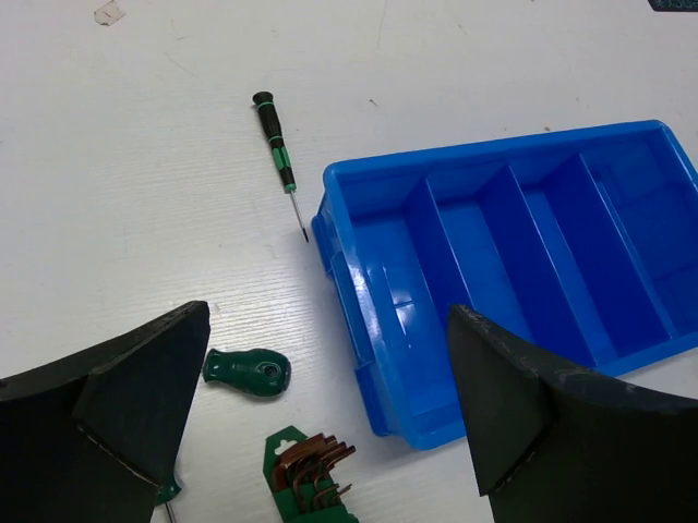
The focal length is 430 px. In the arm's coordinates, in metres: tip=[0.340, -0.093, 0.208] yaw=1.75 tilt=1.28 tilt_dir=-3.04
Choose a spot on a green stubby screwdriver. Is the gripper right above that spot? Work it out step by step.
Green stubby screwdriver: pixel (249, 372)
Where the gripper would land: (276, 376)
Error right in the image ≈ -0.019 m
Error up in the image ≈ 0.002 m
Image right, in the arm's axes = (cos(yaw), sin(yaw)) = (cos(1.75), sin(1.75)) = (-0.178, 0.984)
Image up, in the arm's axes = (-sin(yaw), cos(yaw)) = (-0.984, -0.178)
Move = error right × image right + error up × image up = -0.019 × (-0.178, 0.984) + 0.002 × (-0.984, -0.178) = (0.001, -0.019) m
New position = tip + move = (0.340, -0.093) + (0.001, -0.019) = (0.341, -0.112) m
Distance to move = √(0.001² + (-0.019)²) = 0.019 m
Lined up (within 0.02 m)? 0.019 < 0.02, so yes
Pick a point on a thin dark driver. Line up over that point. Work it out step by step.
Thin dark driver: pixel (278, 153)
Where the gripper would land: (276, 376)
Error right in the image ≈ -0.008 m
Error up in the image ≈ 0.195 m
Image right, in the arm's axes = (cos(yaw), sin(yaw)) = (cos(1.75), sin(1.75)) = (-0.178, 0.984)
Image up, in the arm's axes = (-sin(yaw), cos(yaw)) = (-0.984, -0.178)
Move = error right × image right + error up × image up = -0.008 × (-0.178, 0.984) + 0.195 × (-0.984, -0.178) = (-0.190, -0.043) m
New position = tip + move = (0.340, -0.093) + (-0.190, -0.043) = (0.150, -0.136) m
Distance to move = √((-0.190)² + (-0.043)²) = 0.195 m
Lined up before moving (within 0.02 m)? 0.195 ≥ 0.02, so no
